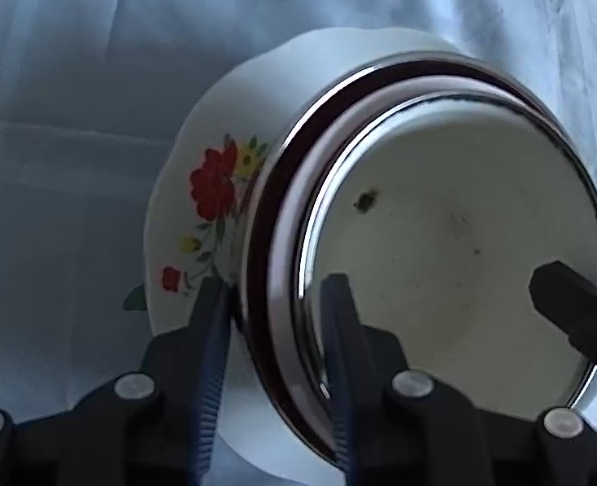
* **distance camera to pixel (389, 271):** 175 millimeters
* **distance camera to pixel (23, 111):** 187 millimeters
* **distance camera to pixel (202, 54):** 206 millimeters
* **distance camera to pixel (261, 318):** 116 millimeters
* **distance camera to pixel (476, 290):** 176 millimeters
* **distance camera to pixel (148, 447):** 74 millimeters
